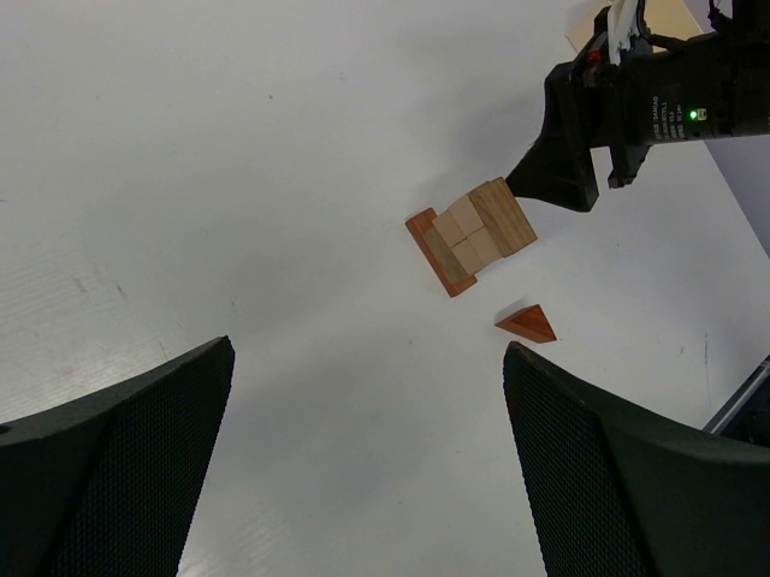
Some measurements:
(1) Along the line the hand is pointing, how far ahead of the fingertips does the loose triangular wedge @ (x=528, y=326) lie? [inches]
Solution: 7.7 inches more.
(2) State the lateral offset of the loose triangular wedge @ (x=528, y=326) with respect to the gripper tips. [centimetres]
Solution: Just about 15.0 centimetres to the right.
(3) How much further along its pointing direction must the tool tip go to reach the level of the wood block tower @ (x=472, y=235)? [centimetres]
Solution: Estimated 21.2 centimetres.
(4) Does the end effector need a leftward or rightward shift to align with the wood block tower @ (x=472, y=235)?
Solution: Hmm, right.
